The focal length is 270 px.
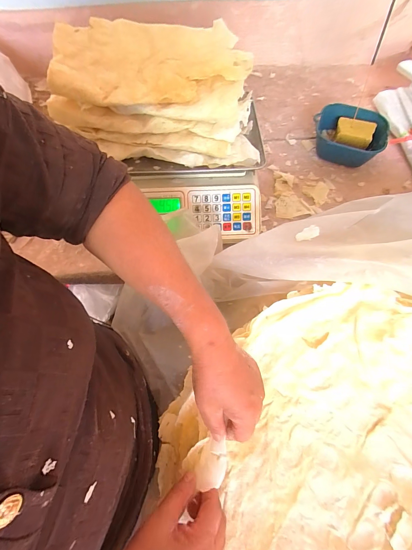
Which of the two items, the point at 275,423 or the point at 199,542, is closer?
the point at 199,542

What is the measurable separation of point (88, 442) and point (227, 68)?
0.49 metres

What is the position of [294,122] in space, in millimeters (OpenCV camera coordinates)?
(222, -381, 669)

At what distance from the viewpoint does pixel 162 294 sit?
0.842 feet

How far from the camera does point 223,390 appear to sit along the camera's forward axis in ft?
0.81

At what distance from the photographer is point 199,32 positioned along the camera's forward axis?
45.2 cm

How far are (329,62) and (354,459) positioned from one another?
0.95m

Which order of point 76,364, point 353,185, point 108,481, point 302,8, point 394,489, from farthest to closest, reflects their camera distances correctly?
point 302,8
point 353,185
point 394,489
point 108,481
point 76,364

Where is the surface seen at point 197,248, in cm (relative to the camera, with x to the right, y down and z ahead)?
(-1.3, -3.9, 38.4)

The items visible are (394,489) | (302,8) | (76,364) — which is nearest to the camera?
(76,364)

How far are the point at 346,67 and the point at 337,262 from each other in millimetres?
766

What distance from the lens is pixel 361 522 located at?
1.038 feet

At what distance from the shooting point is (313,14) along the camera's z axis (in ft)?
2.17

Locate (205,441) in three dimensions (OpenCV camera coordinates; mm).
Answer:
(0, 190, 304)

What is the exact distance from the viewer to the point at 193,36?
44.8 centimetres

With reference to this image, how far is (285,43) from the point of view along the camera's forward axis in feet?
2.33

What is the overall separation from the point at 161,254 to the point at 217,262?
14.8cm

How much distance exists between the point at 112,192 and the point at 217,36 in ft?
1.29

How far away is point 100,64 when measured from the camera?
0.40 metres

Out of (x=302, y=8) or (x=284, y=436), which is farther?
(x=302, y=8)

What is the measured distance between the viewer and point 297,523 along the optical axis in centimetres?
30.9

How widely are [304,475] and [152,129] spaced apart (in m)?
0.54

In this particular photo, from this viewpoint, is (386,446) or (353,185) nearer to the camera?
(386,446)
